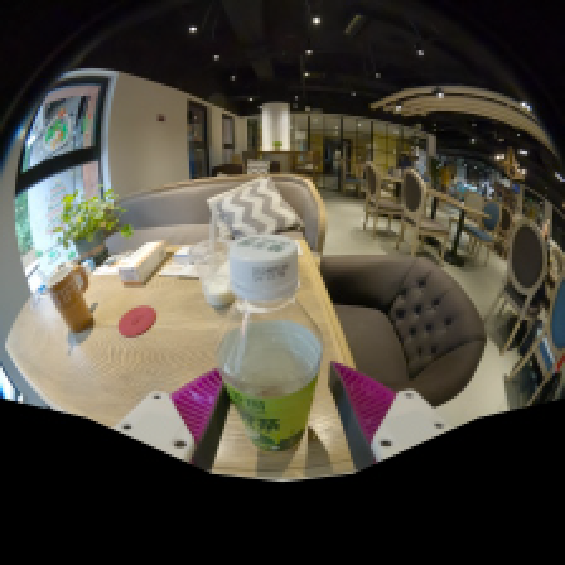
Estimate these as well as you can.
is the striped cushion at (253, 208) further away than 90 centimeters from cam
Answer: Yes
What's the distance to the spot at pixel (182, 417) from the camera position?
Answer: The depth is 7.9 centimeters.
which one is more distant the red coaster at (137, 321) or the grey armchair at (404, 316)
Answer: Looks like the grey armchair.
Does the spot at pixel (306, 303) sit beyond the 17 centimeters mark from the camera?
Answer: Yes
